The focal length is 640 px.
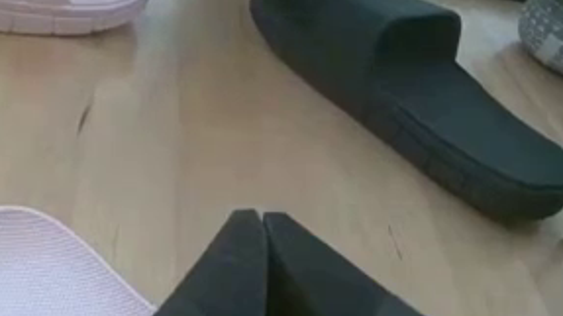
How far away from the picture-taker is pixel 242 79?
1.317ft

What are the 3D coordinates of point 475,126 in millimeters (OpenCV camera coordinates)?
(109, -18, 385)

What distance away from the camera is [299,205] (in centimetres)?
33.3

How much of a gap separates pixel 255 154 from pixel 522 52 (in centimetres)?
31.4

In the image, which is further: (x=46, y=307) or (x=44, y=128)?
(x=44, y=128)

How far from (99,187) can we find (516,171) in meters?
0.22

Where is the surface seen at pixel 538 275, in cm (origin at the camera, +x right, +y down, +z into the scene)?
(13.0, 6.0, 35.2)

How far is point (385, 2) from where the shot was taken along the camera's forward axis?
1.364 feet

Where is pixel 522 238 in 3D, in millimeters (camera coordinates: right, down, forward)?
(130, 44, 373)

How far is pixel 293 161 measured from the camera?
0.36 metres

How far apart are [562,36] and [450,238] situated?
0.811 ft

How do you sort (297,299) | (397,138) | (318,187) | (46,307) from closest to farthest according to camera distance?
(297,299), (46,307), (318,187), (397,138)

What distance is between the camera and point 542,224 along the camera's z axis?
38.9 cm

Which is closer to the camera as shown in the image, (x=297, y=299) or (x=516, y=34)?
(x=297, y=299)

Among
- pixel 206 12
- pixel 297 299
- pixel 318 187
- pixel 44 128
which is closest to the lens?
pixel 297 299

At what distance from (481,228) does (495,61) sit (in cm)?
21.0

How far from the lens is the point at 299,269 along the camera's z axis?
8.6 cm

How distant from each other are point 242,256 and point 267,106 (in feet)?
0.99

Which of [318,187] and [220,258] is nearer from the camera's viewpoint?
[220,258]

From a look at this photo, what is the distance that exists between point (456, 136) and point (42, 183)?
224 mm

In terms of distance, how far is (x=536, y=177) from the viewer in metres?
0.36

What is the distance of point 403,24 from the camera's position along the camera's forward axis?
0.40 m

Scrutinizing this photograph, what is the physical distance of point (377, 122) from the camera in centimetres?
39.0
